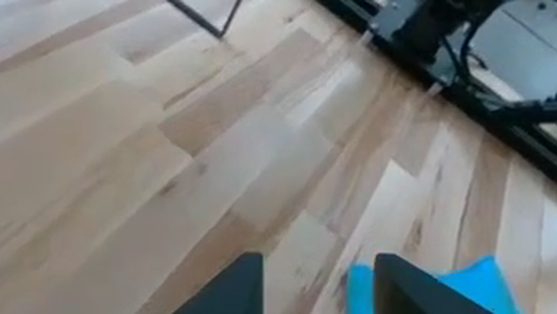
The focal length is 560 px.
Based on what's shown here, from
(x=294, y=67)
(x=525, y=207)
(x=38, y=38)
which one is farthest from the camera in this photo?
(x=525, y=207)

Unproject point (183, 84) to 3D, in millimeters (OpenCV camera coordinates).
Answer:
(-80, -61, 475)

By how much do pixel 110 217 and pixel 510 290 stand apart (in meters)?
0.338

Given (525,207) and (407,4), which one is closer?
(525,207)

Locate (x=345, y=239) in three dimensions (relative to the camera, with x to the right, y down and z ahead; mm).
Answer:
(54, 66, 438)

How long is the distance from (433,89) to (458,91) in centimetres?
3.6

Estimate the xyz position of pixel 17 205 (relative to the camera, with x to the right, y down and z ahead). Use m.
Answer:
(-0.151, 0.028, 0.318)

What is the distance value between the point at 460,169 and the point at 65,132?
1.379 feet

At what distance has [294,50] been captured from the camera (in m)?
0.611

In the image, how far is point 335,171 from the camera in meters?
0.495

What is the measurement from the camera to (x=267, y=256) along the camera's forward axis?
38.6 cm

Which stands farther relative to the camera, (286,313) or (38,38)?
(38,38)

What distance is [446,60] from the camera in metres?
0.724

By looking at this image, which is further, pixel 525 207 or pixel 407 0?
pixel 407 0

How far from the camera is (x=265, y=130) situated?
1.591 ft

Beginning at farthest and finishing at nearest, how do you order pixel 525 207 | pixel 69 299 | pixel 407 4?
pixel 407 4
pixel 525 207
pixel 69 299

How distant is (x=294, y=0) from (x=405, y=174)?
0.921ft

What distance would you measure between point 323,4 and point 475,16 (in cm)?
19.1

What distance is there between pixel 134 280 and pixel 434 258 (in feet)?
0.891

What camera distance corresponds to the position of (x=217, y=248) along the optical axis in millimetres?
369

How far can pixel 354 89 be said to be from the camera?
0.616 m

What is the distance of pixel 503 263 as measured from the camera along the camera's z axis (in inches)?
20.70

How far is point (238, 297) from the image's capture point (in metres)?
0.082
